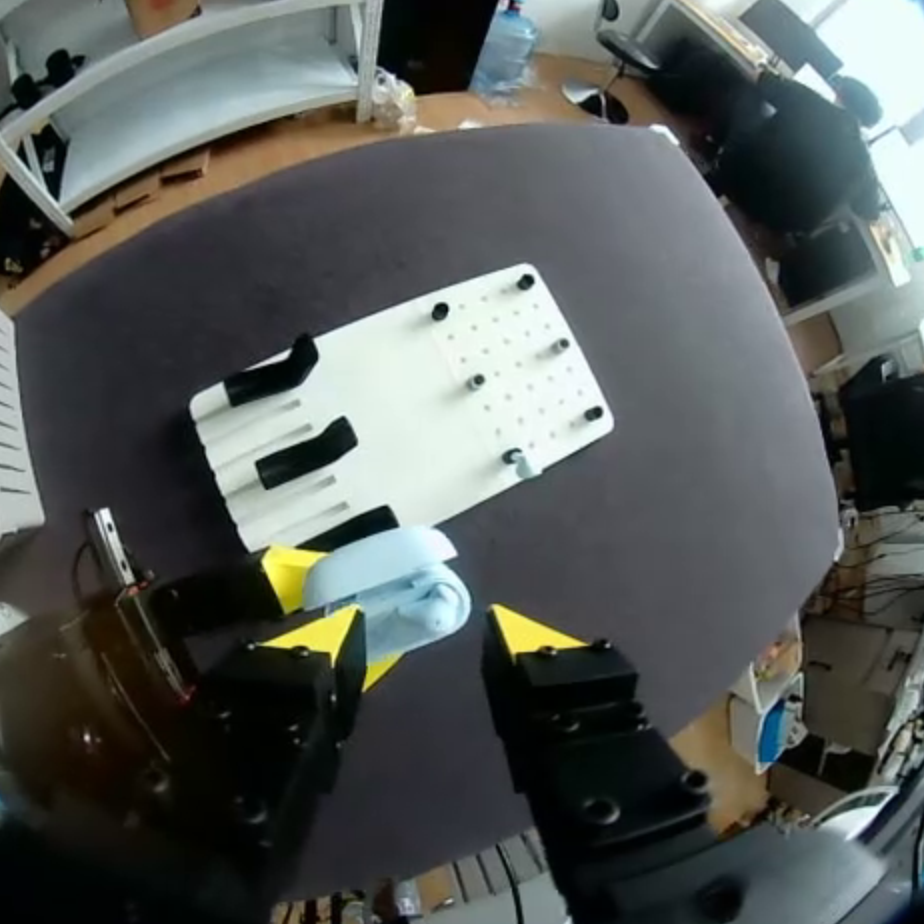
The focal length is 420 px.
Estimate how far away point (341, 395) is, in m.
0.291
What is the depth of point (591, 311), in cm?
34.5
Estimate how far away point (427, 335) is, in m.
0.307
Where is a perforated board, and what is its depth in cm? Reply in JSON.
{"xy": [393, 373], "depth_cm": 30.0}
